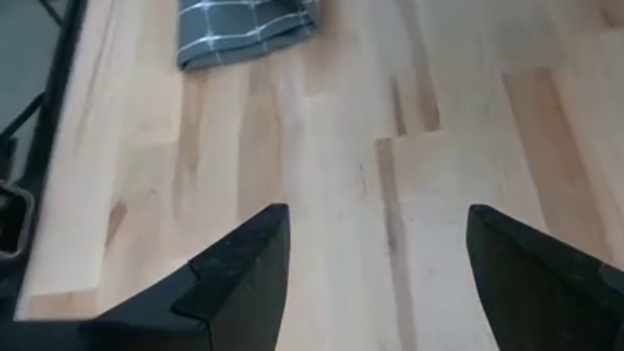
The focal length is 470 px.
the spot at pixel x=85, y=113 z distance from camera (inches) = 14.0
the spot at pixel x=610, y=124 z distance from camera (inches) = 10.5
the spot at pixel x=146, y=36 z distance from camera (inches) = 14.8
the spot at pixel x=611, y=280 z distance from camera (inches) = 2.6
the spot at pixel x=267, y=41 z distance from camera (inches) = 13.4
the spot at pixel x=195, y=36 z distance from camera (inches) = 13.3
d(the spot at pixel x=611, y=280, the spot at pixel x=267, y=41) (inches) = 12.0
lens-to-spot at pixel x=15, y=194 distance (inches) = 12.1
